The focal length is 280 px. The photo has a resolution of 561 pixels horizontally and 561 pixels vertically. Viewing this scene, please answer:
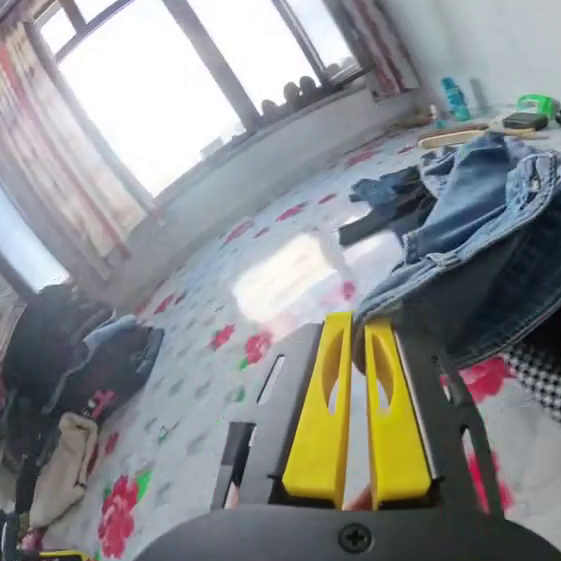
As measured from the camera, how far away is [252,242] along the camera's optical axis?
4.269 feet

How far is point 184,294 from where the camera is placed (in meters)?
1.333

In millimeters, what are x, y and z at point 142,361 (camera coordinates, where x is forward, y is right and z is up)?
(928, -499, -265)

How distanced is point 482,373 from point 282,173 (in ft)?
6.032

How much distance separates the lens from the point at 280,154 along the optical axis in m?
1.848

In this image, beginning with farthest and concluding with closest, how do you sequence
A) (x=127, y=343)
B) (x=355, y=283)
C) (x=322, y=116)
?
(x=322, y=116) > (x=127, y=343) > (x=355, y=283)

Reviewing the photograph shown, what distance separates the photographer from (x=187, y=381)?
71.6cm

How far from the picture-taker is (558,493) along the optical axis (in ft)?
0.408

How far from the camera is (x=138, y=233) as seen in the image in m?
1.883

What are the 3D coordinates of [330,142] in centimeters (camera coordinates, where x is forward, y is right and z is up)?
(183.2, 30.6, 96.6)

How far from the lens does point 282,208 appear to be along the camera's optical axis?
1492 millimetres

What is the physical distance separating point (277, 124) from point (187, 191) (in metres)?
0.737

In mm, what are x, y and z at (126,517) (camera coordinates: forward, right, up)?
(452, -388, -500)

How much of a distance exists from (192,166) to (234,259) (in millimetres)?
1125

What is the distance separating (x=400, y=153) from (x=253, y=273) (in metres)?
0.935

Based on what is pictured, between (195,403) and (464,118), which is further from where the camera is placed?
(464,118)

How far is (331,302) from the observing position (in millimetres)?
605

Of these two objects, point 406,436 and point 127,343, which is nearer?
point 406,436

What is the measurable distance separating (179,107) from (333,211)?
1.585 meters

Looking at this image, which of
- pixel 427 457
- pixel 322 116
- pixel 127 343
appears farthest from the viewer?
pixel 322 116

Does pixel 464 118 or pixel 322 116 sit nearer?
pixel 464 118

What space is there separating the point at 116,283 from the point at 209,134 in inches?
49.23

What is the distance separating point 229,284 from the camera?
1057 mm
